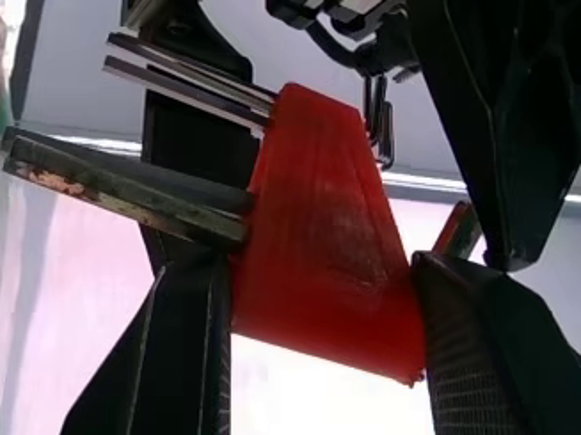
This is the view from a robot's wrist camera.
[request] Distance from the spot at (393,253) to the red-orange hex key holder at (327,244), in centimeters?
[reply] approx. 1.0 centimeters
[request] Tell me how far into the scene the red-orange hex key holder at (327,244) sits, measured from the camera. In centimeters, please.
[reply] approx. 10.3 centimeters
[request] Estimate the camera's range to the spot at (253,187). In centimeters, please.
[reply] approx. 11.3 centimeters
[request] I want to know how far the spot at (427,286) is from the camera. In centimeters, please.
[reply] approx. 9.7 centimeters
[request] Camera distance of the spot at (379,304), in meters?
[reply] approx. 0.098 meters
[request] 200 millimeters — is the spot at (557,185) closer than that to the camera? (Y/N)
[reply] Y
